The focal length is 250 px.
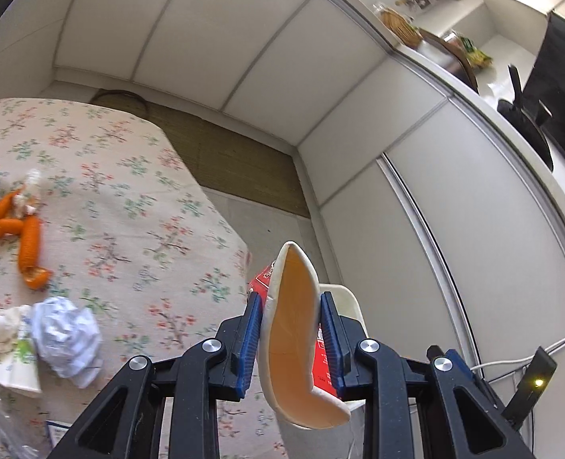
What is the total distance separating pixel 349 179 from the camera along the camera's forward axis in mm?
830

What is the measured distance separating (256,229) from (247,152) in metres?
0.398

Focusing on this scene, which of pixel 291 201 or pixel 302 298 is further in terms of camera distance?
pixel 291 201

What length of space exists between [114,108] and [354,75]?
0.950 m

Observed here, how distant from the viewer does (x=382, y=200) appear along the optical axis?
70.4cm

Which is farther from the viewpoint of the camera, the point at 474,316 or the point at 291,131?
the point at 291,131

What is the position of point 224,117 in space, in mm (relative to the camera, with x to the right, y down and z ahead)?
(-247, -471, 944)

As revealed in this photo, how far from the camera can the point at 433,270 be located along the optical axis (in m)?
0.527

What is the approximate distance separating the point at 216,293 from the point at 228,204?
524mm

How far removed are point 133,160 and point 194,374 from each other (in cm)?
36.6

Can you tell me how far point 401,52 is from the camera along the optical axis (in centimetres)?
69.6

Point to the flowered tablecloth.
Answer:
(132, 178)

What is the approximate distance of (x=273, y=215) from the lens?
0.889 metres

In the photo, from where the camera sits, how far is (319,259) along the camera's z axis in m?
0.916

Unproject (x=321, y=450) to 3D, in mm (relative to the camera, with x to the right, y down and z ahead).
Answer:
(98, 594, 456)

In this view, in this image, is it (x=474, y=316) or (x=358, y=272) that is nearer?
(x=474, y=316)

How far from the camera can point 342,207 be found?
0.837 meters

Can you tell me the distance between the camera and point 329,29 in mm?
666

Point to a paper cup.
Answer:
[18,369]
